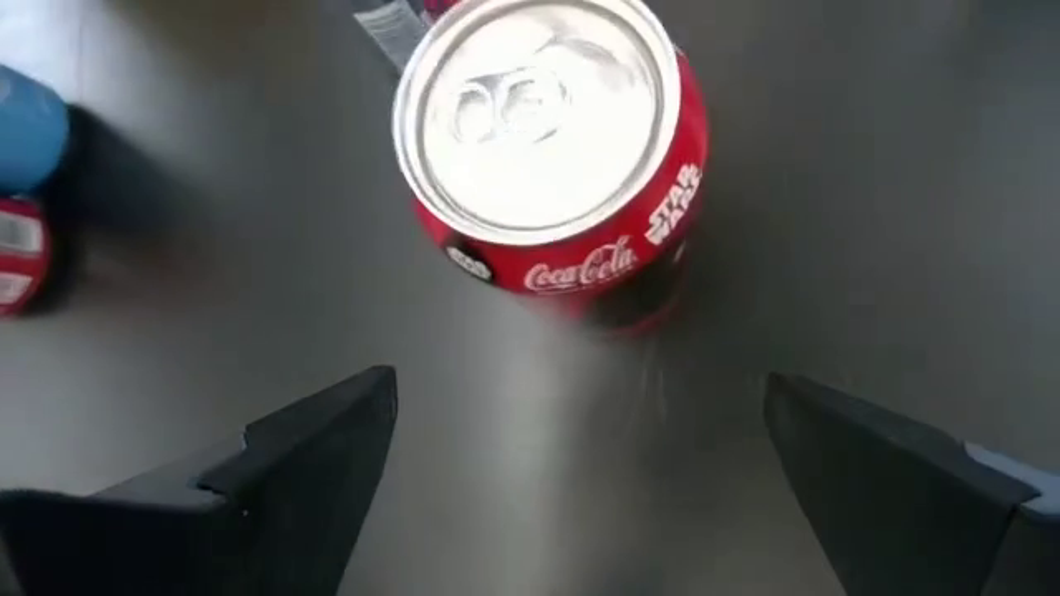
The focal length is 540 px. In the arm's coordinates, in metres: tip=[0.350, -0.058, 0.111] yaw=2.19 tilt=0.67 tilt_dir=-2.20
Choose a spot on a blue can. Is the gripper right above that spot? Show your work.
Blue can: at (35, 116)
Where the gripper would land: (627, 424)
Offset right in the picture ≈ -0.285 m
Offset up in the picture ≈ 0.154 m
Picture right, in the arm's axes = (cos(yaw), sin(yaw)) = (cos(2.19), sin(2.19)) = (-0.580, 0.814)
Picture up, in the arm's axes = (-sin(yaw), cos(yaw)) = (-0.814, -0.580)
Move = offset right × picture right + offset up × picture up = -0.285 × (-0.580, 0.814) + 0.154 × (-0.814, -0.580) = (0.040, -0.321) m
Target = tip + move = (0.350, -0.058) + (0.040, -0.321) = (0.390, -0.379) m
Length of the move = √(0.040² + (-0.321)²) = 0.323 m
Lined up (within 0.02 m)? 0.323 ≥ 0.02, so no
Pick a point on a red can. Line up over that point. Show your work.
Red can: at (24, 230)
Where the gripper would land: (627, 424)
Offset right in the picture ≈ -0.295 m
Offset up in the picture ≈ 0.099 m
Picture right, in the arm's axes = (cos(yaw), sin(yaw)) = (cos(2.19), sin(2.19)) = (-0.580, 0.814)
Picture up, in the arm's axes = (-sin(yaw), cos(yaw)) = (-0.814, -0.580)
Move = offset right × picture right + offset up × picture up = -0.295 × (-0.580, 0.814) + 0.099 × (-0.814, -0.580) = (0.091, -0.298) m
Target = tip + move = (0.350, -0.058) + (0.091, -0.298) = (0.441, -0.356) m
Length of the move = √(0.091² + (-0.298)²) = 0.312 m
Already lined up (within 0.02 m)? 0.312 ≥ 0.02, so no
